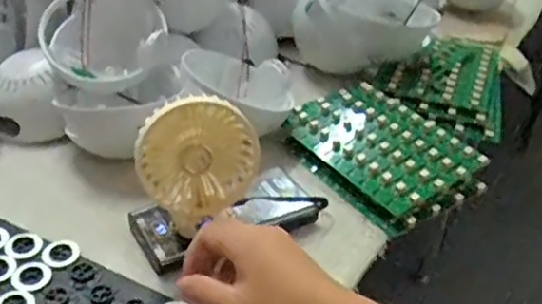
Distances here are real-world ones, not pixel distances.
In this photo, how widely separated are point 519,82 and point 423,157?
32.5 cm

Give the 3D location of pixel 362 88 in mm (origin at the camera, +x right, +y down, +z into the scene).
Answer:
(98, -68, 701)

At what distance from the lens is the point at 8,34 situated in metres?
0.71

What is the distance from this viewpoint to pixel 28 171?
58.6 centimetres

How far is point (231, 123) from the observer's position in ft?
1.53

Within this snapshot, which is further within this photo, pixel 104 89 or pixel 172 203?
pixel 104 89

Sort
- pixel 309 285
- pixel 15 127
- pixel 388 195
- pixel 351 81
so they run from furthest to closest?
pixel 351 81
pixel 15 127
pixel 388 195
pixel 309 285

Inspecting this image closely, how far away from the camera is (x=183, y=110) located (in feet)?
1.49

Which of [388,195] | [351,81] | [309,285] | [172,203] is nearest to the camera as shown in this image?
[309,285]

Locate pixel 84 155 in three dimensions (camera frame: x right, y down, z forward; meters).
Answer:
(-0.170, 0.003, 0.589)

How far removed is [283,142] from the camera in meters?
0.63

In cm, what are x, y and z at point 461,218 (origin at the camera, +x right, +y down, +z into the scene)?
(17.2, 6.0, 58.8)

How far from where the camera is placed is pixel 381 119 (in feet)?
2.15

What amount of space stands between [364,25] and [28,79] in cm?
36.4

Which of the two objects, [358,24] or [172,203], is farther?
[358,24]

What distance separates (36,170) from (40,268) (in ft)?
0.41

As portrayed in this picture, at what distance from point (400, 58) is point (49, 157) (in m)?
0.41

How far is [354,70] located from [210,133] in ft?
1.00

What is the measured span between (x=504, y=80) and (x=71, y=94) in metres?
0.53

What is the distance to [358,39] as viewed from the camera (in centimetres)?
71.5

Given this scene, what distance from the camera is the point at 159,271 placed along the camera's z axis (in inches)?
19.69

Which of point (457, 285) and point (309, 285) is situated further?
point (457, 285)

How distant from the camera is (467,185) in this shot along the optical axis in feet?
1.95
